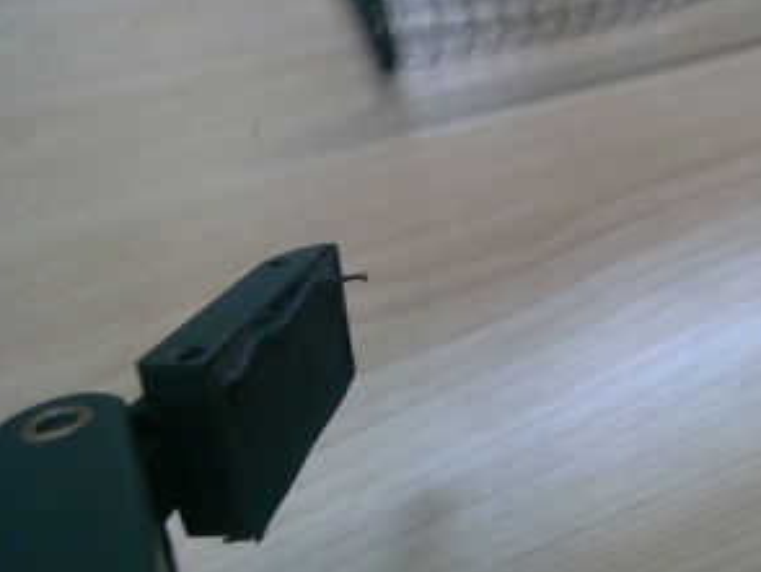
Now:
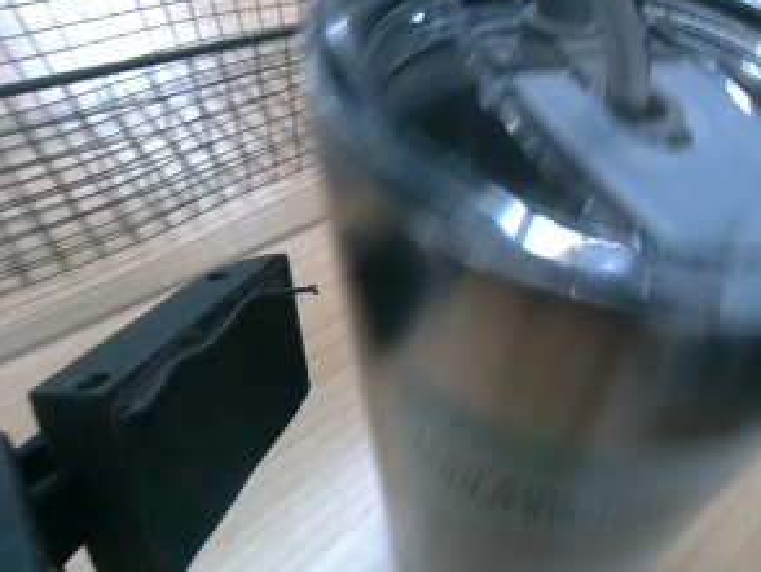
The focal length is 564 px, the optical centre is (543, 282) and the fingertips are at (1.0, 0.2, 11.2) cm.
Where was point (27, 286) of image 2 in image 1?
[488, 55]
